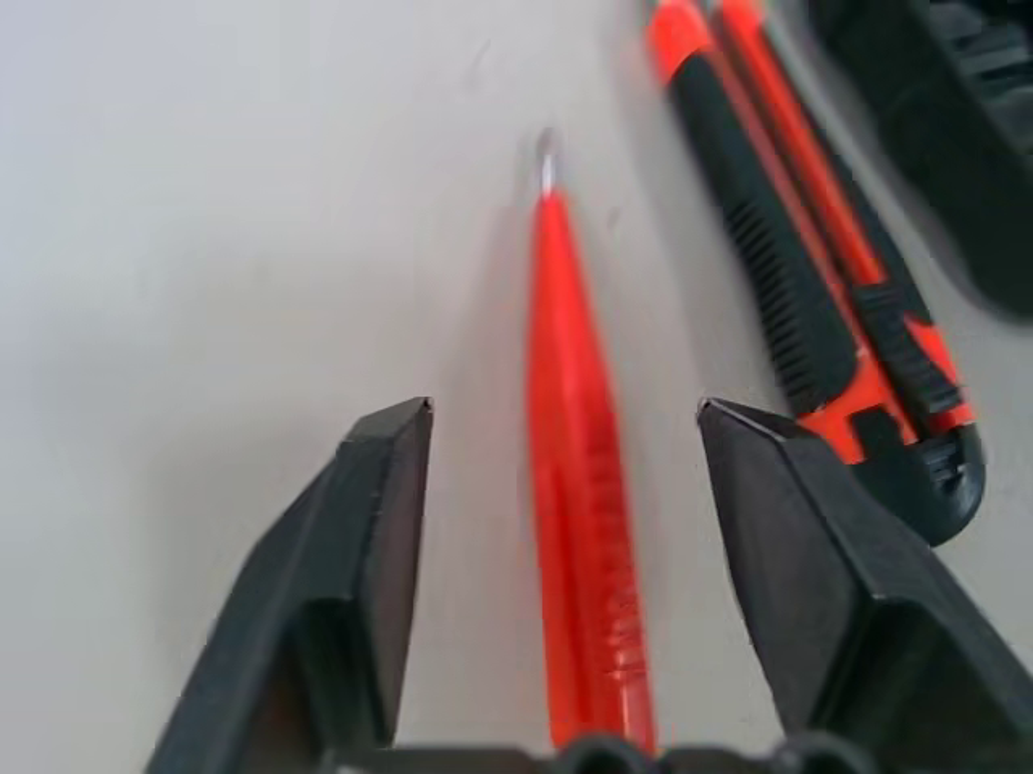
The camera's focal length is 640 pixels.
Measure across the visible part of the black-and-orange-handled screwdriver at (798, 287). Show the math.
Real span ~ 11.1 cm
Endpoints: (667, 91), (960, 531)
Span in pixels = sqrt((960 - 667)**2 + (531 - 91)**2) = 529 px
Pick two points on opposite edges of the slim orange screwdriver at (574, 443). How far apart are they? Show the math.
Real span ~ 1.5 cm
Endpoints: (532, 447), (617, 440)
Span in pixels = sqrt((617 - 532)**2 + (447 - 440)**2) = 85 px
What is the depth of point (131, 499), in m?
0.101
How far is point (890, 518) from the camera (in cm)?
6.6
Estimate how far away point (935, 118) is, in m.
0.141
